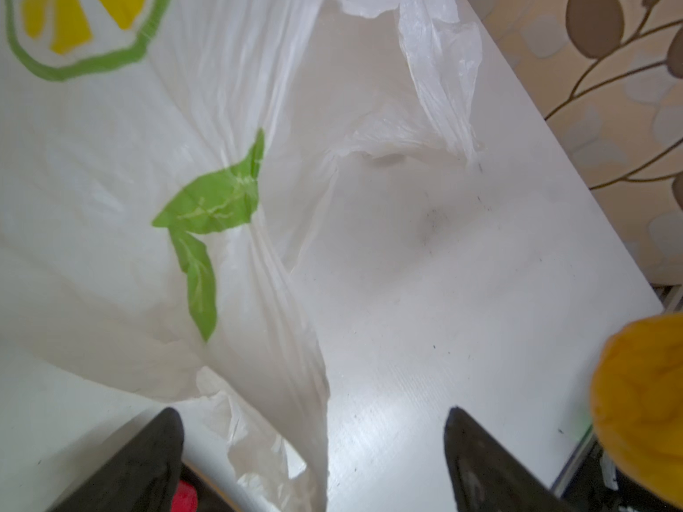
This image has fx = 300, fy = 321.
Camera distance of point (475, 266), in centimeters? In this image, the depth of point (475, 266) is roughly 37.3 centimeters.
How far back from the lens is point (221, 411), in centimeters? Point (221, 411) lies at roughly 23.4 centimeters from the camera.
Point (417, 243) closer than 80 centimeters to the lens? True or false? true
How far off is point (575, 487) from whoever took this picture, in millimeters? Point (575, 487) sits 346 millimeters from the camera.
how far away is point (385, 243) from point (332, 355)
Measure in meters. The 3D distance between point (332, 355) and point (385, 243) comes to 0.127 meters.
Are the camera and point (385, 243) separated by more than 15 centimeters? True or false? true
